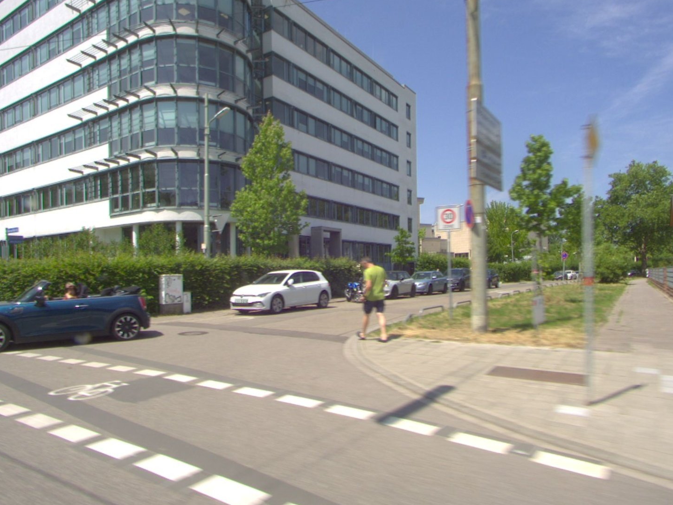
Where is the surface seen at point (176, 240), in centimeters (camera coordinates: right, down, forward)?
(-698, -51, 1967)

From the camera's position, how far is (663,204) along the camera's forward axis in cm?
7149

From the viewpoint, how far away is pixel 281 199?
21992 millimetres

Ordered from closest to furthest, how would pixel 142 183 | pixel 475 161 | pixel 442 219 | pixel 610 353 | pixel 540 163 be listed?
pixel 610 353 < pixel 475 161 < pixel 442 219 < pixel 540 163 < pixel 142 183

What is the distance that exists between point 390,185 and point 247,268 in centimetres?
3202

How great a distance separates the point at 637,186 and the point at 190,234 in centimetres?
7415

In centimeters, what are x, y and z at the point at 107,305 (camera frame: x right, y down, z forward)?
(-504, 113, 979)

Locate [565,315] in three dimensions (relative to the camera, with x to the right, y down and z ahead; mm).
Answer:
(6583, 1749, 13534)

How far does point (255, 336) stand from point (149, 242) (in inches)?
412

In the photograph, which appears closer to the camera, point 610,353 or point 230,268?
point 610,353

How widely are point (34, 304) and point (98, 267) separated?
221 inches

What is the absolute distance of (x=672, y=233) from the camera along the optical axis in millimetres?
72648

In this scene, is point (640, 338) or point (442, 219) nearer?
point (640, 338)

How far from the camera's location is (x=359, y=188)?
42450mm

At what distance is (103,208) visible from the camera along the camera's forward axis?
84.6 feet

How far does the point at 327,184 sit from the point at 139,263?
2413cm

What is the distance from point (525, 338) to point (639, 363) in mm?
2190

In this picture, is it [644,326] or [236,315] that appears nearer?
[644,326]

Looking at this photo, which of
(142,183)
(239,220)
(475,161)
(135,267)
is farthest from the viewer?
(142,183)

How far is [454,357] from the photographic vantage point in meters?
7.80

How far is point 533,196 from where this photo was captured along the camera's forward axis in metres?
17.8

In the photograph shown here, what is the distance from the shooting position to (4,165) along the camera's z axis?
1302 inches

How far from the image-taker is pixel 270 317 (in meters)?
14.6
